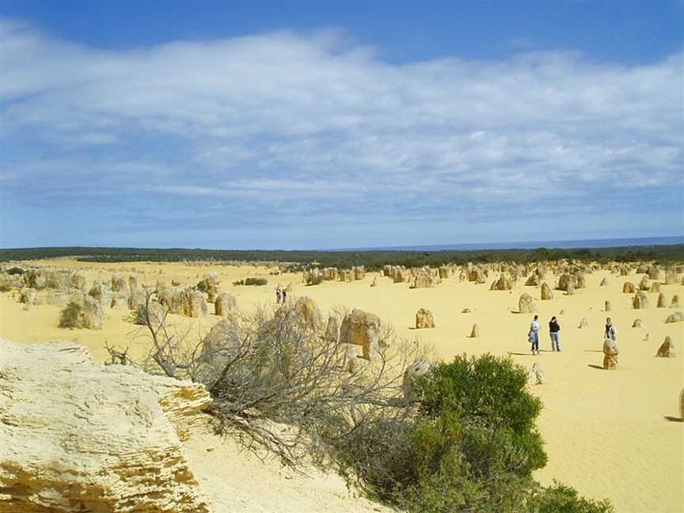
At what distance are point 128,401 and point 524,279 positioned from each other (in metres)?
43.7

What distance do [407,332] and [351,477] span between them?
16189mm

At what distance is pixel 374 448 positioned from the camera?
8836mm

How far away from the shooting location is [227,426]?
25.5 feet

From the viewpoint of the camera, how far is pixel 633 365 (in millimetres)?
18469

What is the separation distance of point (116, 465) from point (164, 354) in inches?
186

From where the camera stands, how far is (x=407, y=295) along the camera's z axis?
37.2 m

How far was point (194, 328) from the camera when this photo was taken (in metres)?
16.6

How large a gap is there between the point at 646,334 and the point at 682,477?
12.5 m

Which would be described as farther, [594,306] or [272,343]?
[594,306]

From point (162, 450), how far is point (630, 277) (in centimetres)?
4475

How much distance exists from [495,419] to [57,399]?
7205 mm

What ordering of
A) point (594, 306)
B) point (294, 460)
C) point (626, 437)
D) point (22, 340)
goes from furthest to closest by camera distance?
point (594, 306) → point (22, 340) → point (626, 437) → point (294, 460)

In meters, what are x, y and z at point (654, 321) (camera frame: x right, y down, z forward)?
(11.97, 2.50, 25.73)

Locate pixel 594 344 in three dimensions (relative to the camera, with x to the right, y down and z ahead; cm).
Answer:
(820, 287, 2183)

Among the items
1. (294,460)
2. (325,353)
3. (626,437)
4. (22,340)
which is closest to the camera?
(294,460)

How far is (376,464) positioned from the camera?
8.51 metres

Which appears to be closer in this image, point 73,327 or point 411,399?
point 411,399

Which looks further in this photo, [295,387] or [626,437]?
[626,437]

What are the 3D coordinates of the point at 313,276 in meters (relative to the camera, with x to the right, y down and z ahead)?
(-1.99, 1.43, 47.50)

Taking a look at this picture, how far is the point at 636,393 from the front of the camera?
15.6 metres

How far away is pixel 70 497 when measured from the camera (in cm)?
416

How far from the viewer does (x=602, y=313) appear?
95.5ft
